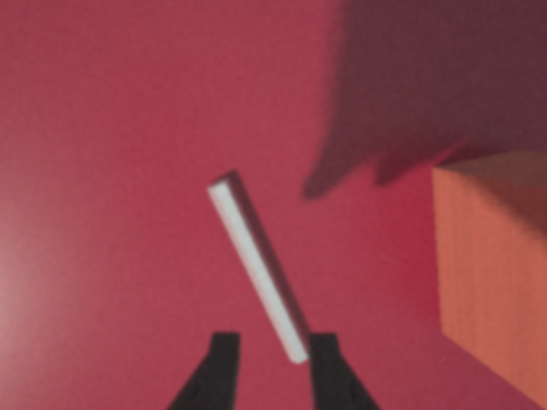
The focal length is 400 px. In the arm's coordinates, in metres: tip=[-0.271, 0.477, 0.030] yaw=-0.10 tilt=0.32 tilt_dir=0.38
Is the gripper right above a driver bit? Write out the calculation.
Driver bit: pixel (258, 268)
Where the gripper would land: (233, 266)
Gap right in the picture ~ 0.008 m
Gap up in the picture ~ 0.002 m
Picture right, in the arm's axes = (cos(yaw), sin(yaw)) = (cos(-0.10), sin(-0.10)) = (0.995, -0.100)
Picture up, in the arm's axes = (-sin(yaw), cos(yaw)) = (0.100, 0.995)
Move = gap right * picture right + gap up * picture up = 0.008 * (0.995, -0.100) + 0.002 * (0.100, 0.995) = (0.008, 0.001) m
Target = tip + move = (-0.271, 0.477) + (0.008, 0.001) = (-0.263, 0.478) m
Length of the move = sqrt(0.008**2 + 0.001**2) = 0.008 m
Lined up (within 0.02 m)? 0.008 < 0.02, so yes
